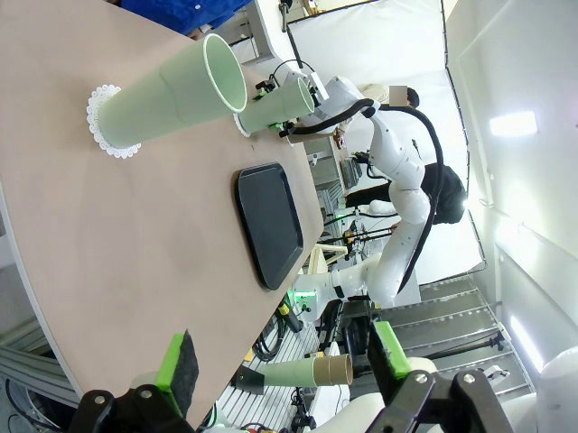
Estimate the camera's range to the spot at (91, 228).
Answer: 29.0 centimetres.
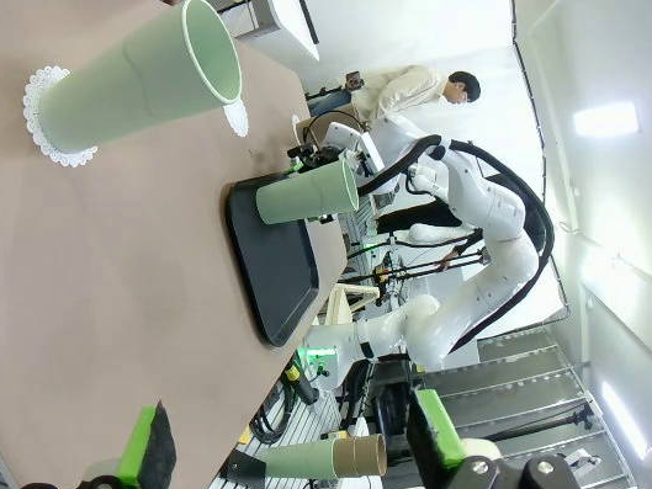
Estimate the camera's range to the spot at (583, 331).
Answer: 377.1 centimetres.
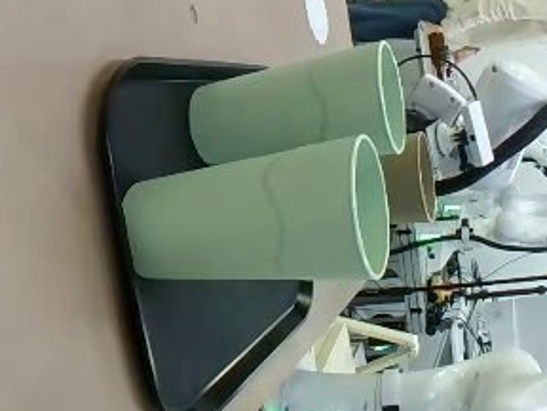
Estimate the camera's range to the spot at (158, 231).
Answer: 40.8 centimetres.
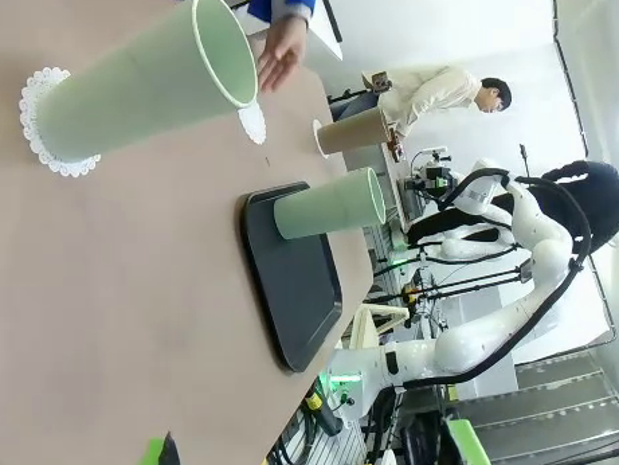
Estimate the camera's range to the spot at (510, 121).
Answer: 384.5 centimetres.
